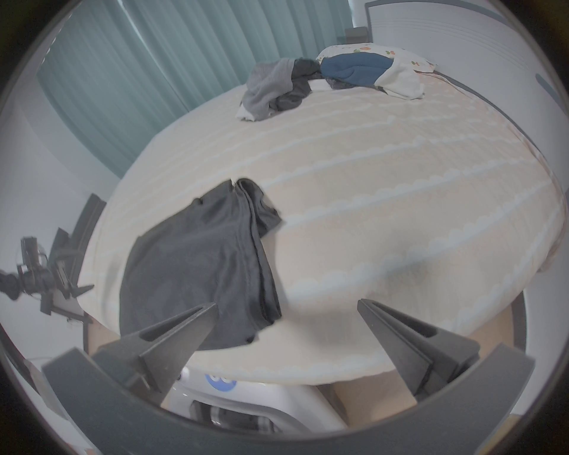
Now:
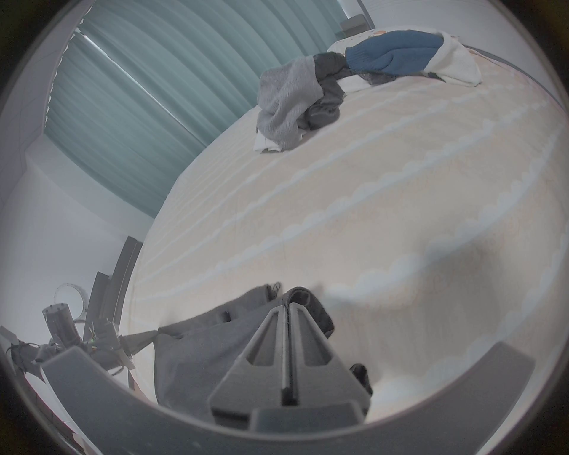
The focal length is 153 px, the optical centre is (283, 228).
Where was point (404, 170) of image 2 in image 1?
[317, 134]
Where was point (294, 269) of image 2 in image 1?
[245, 175]
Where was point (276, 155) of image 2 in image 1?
[249, 123]
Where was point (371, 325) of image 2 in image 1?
[278, 192]
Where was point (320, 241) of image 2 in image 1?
[262, 162]
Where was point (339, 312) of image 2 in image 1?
[263, 189]
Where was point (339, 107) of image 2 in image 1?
[302, 99]
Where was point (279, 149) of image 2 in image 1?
[253, 119]
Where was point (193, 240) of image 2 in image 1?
[175, 174]
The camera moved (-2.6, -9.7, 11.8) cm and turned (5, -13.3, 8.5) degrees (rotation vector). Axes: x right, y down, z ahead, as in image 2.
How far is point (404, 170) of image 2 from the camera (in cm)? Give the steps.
Match in image 1: (317, 134)
Lens distortion: too large to triangulate
Depth by eye ~ 11.9 cm
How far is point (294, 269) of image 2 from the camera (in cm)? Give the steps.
Match in image 1: (245, 175)
Lens distortion: small
With the camera's turn undone = (245, 175) rotated by (-5, 13.3, -8.5) degrees = (276, 194)
Parallax in y = 194 - 269 = -75 px
Pixels from centre = 194 - 228 = -34 px
Depth = (focal length * move down - pixels from centre * move ahead) / parallax = (153 * (-9.7) - (-34) * 11.8) / (-75) = (-1484.1 - (-401.2)) / (-75) = -1082.9 / (-75) = 14.4 cm
